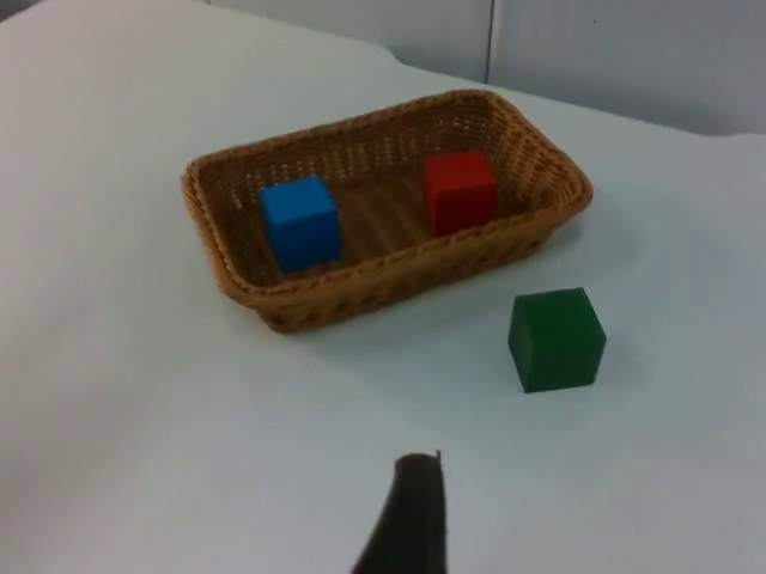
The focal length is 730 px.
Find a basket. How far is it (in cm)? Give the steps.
Pixel: (358, 294)
Edge pixels: (208, 257), (563, 153)
Span in the image = √((563 - 208)² + (257 - 153)²) = 370 px
Real span ≈ 29.0 cm
Depth = focal length · real span / span in the image = 730 · 29.0 / 370 = 57.2 cm
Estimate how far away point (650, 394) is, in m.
0.496
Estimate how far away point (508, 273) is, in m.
0.584
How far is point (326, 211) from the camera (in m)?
0.548
